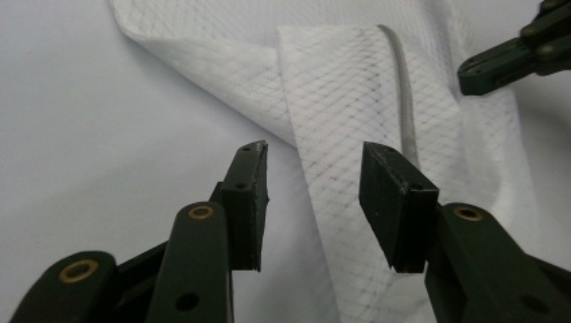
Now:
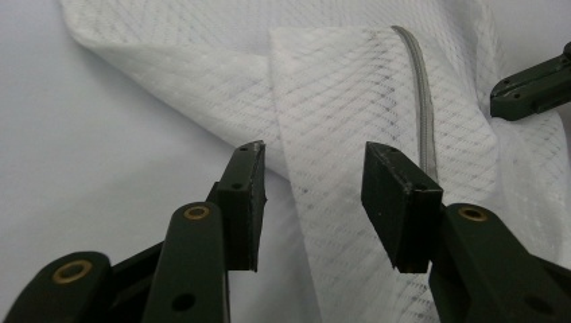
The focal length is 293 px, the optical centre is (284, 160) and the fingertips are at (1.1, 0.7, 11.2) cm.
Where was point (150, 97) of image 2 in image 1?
[184, 80]
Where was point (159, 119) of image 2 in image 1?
[190, 98]
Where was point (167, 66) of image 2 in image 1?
[200, 55]
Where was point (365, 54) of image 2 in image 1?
[355, 47]
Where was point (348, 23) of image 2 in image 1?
[341, 22]
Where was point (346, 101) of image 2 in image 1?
[340, 83]
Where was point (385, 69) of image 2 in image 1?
[372, 58]
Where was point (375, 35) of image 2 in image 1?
[363, 32]
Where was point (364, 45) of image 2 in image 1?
[354, 39]
